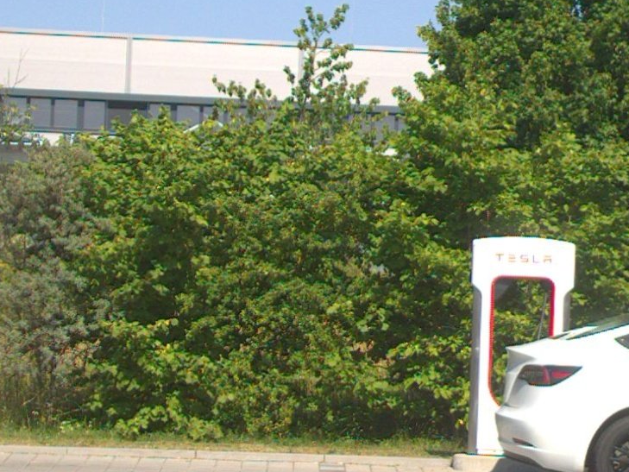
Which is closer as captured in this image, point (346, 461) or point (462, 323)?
point (346, 461)

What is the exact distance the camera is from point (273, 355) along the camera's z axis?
25.4 metres

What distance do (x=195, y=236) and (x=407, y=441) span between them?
2.53 metres

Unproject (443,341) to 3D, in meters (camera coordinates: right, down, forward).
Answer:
(1.09, 0.89, 25.11)

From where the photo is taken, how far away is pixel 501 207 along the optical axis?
2487cm

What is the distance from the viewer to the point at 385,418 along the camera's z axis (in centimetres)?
2594

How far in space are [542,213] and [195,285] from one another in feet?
10.1

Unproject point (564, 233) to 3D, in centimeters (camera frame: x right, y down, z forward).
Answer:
(210, -2, 2483)

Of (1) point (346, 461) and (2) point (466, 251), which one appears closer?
(1) point (346, 461)

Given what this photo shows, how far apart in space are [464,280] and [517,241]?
238 centimetres

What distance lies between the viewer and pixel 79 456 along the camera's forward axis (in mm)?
22832

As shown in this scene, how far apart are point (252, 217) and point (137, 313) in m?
1.29

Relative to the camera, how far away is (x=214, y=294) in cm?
2506

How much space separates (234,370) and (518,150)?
307cm

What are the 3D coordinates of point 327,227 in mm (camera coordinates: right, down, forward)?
(109, -73, 25427)

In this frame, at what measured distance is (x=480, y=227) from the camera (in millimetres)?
25244

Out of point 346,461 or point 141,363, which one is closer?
point 346,461

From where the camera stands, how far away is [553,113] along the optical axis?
27348mm

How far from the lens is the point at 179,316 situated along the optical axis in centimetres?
2563

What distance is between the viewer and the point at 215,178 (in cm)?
2467

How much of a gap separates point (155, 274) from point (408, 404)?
8.10ft
